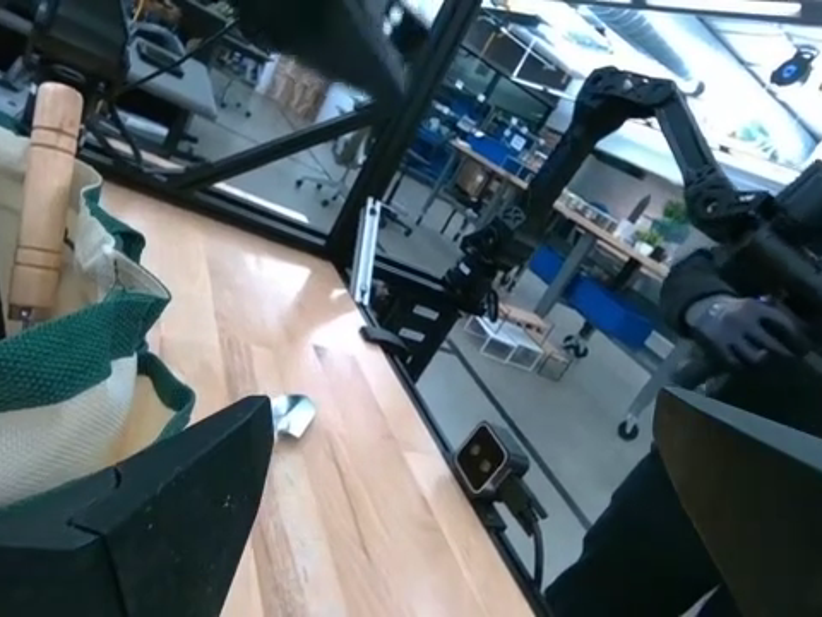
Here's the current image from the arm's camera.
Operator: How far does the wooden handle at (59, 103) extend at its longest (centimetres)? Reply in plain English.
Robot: The actual length of the wooden handle at (59, 103) is close to 9.2 centimeters.
